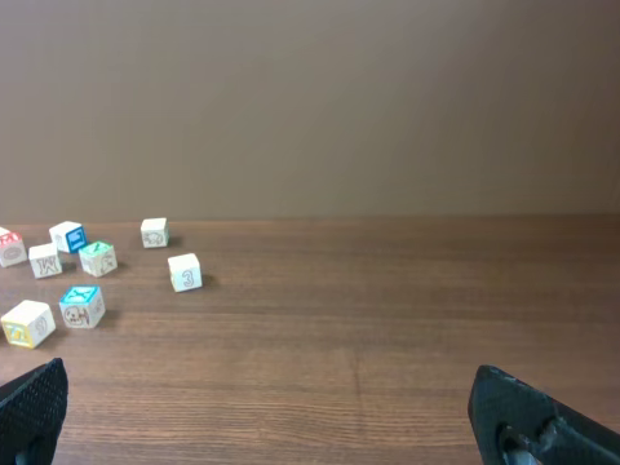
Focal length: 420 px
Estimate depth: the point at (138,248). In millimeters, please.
531 millimeters.
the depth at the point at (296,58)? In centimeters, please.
53.5 centimeters.
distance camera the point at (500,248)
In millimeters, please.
544 millimeters.
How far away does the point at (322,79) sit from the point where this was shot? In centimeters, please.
54.8 centimeters.
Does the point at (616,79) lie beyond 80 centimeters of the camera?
No.
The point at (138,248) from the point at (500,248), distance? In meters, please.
0.460 meters.
